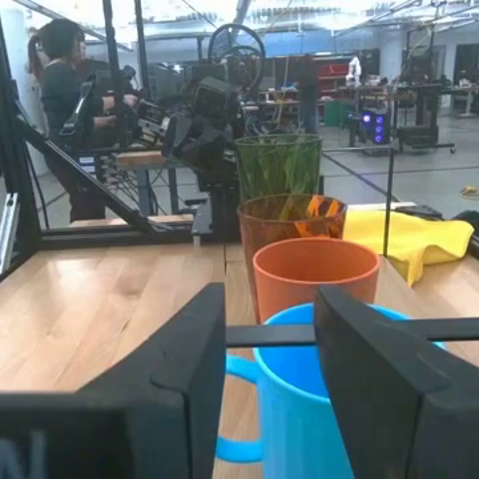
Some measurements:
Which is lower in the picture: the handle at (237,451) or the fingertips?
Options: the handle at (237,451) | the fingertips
the handle at (237,451)
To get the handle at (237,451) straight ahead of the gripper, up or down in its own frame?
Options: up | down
down
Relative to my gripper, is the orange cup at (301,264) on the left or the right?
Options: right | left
right
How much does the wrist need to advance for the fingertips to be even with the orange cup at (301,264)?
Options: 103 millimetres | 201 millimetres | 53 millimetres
201 millimetres
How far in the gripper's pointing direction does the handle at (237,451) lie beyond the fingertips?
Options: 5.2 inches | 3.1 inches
3.1 inches
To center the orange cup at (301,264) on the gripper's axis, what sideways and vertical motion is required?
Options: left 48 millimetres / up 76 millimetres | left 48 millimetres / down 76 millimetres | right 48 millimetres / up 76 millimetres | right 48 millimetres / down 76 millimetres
right 48 millimetres / down 76 millimetres
